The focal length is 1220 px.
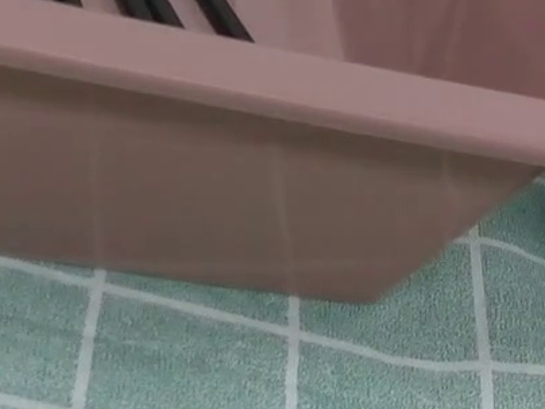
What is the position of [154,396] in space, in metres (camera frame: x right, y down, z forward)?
(-0.025, 0.041, 0.260)

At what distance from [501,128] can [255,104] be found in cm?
4.6

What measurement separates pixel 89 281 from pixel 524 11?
0.400ft

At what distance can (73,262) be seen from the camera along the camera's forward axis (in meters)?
0.28

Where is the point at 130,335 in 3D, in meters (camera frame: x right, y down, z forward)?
(-0.032, 0.029, 0.269)

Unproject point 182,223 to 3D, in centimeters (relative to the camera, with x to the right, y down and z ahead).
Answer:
(-1.9, 0.4, 25.7)

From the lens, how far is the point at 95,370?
25.9cm

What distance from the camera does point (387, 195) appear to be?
24.7 cm

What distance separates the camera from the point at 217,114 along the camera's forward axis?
21.9 centimetres

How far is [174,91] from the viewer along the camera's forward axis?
0.656 feet

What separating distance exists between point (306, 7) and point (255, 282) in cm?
12.6

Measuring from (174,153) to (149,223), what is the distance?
30 millimetres

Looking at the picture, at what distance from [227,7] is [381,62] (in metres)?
0.05

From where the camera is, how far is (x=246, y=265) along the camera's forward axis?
276 mm

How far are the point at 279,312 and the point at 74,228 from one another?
57 millimetres

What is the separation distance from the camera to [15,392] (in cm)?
24.8

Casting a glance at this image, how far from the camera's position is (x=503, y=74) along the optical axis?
0.30 metres

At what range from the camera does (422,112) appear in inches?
8.42
